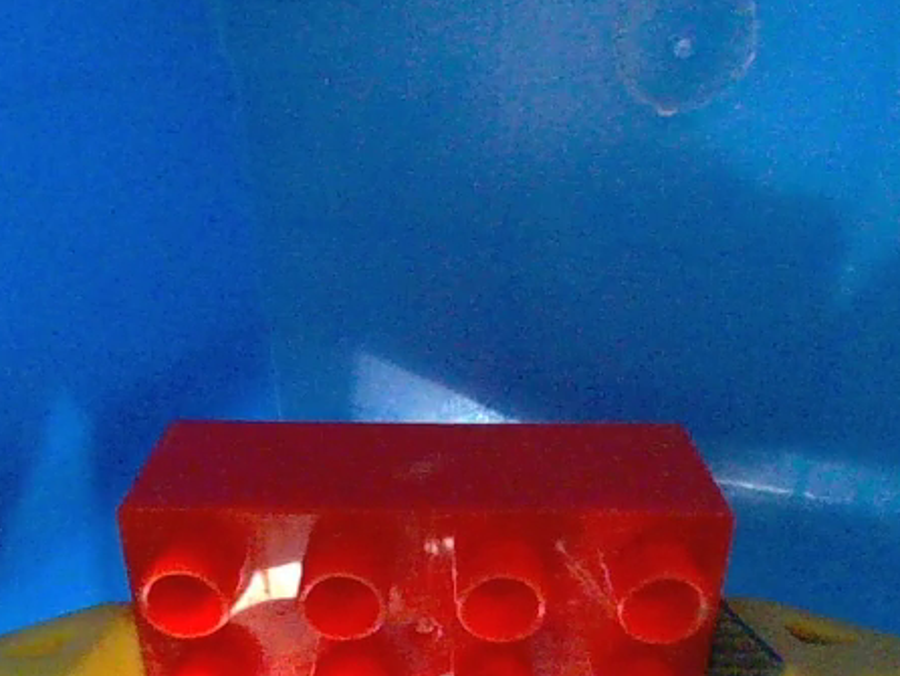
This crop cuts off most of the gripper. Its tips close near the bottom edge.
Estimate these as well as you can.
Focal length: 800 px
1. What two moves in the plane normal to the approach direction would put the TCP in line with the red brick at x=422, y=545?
left: 0.0cm, then up: 1.7cm
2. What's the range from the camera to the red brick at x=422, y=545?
8.3cm
